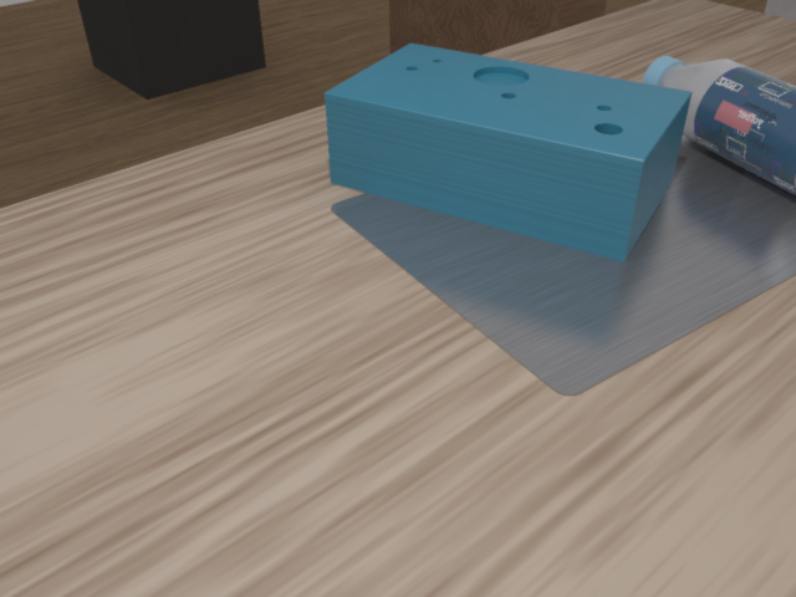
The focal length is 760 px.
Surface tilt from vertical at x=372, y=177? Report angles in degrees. 0 deg
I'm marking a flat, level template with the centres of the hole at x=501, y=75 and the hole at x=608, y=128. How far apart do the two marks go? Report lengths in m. 0.092 metres
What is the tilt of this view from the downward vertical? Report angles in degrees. 54 deg
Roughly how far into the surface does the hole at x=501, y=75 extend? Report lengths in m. 0.004 metres
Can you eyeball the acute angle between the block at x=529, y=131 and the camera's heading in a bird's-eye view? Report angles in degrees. 60 deg
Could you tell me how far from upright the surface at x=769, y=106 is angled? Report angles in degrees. 49 deg
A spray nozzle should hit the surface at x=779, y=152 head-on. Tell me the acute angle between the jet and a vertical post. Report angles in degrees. 85 deg
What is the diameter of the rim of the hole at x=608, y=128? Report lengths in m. 0.015 metres
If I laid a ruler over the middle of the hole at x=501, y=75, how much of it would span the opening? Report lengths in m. 0.034 metres
